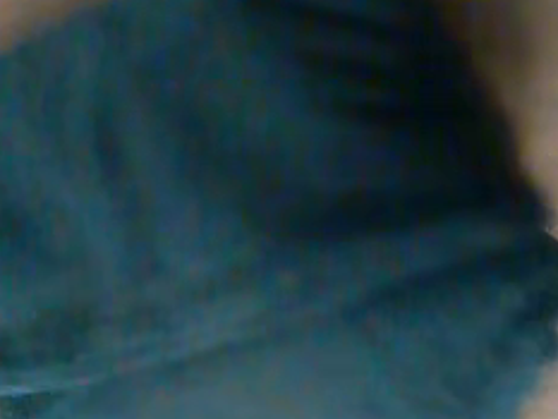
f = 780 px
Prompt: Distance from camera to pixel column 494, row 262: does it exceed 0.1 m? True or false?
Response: true

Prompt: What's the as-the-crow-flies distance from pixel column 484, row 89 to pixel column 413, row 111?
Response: approx. 0.017 m

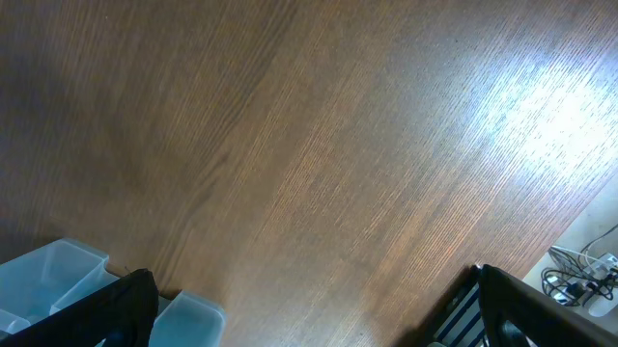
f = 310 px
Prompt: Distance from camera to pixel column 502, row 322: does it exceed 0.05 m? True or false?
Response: true

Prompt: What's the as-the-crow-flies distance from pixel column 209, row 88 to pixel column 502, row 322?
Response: approx. 0.322 m

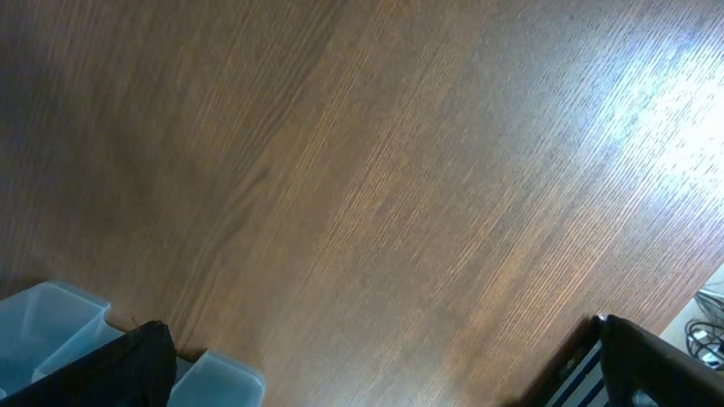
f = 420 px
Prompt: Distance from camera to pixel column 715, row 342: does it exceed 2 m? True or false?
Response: false

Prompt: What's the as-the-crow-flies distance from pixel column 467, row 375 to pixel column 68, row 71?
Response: approx. 0.439 m

